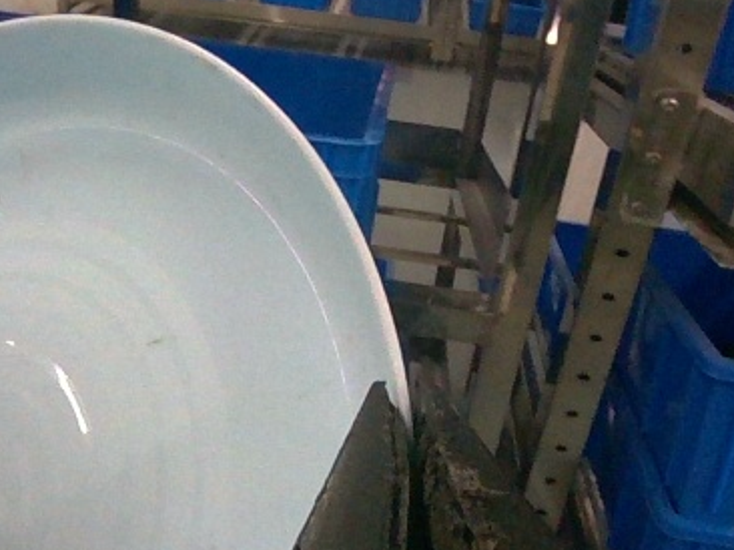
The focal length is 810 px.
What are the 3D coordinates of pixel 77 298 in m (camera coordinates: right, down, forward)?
(-0.055, 0.004, 0.150)

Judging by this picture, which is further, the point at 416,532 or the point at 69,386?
the point at 69,386

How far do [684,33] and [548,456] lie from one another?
483mm

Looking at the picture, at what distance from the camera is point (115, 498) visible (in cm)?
13.4

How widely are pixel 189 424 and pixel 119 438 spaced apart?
0.014 meters

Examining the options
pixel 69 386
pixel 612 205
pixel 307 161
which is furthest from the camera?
pixel 612 205

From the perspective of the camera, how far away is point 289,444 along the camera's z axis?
0.122 m

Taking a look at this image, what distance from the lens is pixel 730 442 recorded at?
31.97 inches

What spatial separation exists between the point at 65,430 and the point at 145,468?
20 mm

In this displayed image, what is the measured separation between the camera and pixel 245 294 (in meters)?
0.135

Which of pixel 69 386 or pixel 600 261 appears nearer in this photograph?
pixel 69 386

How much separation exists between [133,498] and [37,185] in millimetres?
65

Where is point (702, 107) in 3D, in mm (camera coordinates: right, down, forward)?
(305, -153, 740)

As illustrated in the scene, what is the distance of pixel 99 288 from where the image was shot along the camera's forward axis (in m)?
0.149

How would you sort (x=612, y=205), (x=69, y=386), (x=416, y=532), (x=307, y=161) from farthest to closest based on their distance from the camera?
(x=612, y=205) > (x=69, y=386) > (x=307, y=161) > (x=416, y=532)

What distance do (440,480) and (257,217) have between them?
2.58 inches

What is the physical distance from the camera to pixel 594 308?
2.790 ft

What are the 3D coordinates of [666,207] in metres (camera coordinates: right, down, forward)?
(0.289, -0.066, 0.793)

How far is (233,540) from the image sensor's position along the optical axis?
0.123 meters

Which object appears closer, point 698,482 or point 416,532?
point 416,532

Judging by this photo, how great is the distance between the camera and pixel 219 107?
0.428 feet

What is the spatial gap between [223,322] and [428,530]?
6.2cm

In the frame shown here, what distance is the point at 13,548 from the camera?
0.454 ft
